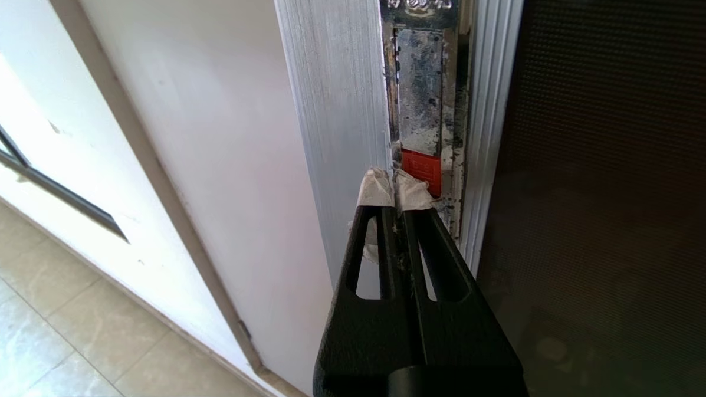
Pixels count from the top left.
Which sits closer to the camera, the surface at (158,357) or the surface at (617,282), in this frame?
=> surface at (617,282)
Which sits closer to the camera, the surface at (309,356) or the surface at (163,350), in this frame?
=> surface at (309,356)
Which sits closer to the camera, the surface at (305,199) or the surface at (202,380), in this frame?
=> surface at (305,199)
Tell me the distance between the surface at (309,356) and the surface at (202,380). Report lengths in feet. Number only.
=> 2.6
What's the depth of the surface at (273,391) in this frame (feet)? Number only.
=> 4.3
